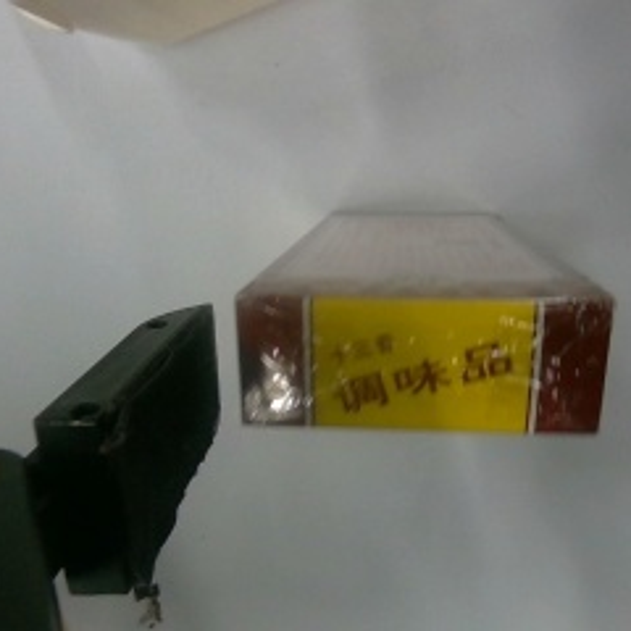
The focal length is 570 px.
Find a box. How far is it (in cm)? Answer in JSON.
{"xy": [416, 327], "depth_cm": 8.8}
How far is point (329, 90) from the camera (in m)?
0.194
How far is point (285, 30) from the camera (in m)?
0.189
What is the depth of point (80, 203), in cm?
20.9
